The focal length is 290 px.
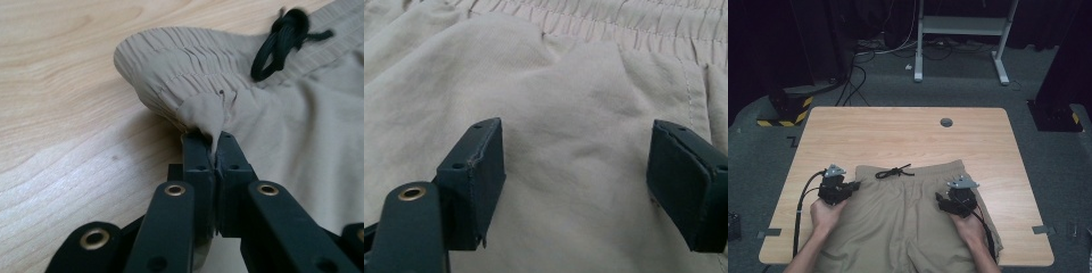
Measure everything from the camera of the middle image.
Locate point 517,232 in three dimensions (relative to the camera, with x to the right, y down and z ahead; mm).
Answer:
(-9, 29, 88)

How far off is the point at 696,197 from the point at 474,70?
0.298 ft

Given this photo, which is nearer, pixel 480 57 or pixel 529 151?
pixel 529 151

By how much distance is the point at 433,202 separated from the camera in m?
0.061

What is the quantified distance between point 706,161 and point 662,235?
0.101 ft

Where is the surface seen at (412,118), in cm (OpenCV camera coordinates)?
(-4.8, -0.7, 10.3)

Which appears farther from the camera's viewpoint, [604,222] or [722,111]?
[722,111]

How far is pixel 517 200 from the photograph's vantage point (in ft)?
0.303

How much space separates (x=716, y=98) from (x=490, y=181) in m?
0.096

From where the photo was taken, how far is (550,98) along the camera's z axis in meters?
0.104

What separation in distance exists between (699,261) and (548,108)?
0.067 meters

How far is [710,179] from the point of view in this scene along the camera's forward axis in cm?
6.3

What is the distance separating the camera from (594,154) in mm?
96

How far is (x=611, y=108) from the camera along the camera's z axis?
0.104 meters

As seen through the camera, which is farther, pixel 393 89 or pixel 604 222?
pixel 393 89

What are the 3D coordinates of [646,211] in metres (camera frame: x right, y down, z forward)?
(0.031, 0.023, 0.088)

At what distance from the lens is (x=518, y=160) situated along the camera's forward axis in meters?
0.097

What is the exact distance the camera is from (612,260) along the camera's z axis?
81 millimetres

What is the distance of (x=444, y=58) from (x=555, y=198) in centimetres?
7.4

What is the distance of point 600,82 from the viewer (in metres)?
0.109
